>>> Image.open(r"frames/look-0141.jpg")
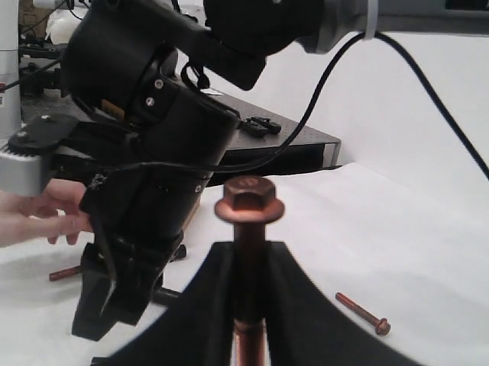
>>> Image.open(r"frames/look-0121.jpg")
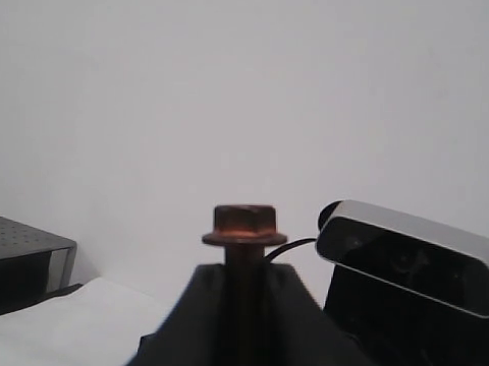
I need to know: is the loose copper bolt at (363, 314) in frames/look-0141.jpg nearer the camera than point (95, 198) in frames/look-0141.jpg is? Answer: No
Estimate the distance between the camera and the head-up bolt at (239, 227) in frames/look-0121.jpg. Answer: The distance from the camera to the head-up bolt at (239, 227) in frames/look-0121.jpg is 4.4 inches.
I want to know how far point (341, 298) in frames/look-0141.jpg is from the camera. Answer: Judging by eye, point (341, 298) in frames/look-0141.jpg is 18.0 inches from the camera.
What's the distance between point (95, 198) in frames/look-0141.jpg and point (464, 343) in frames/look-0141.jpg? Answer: Point (95, 198) in frames/look-0141.jpg and point (464, 343) in frames/look-0141.jpg sit about 17.0 inches from each other.
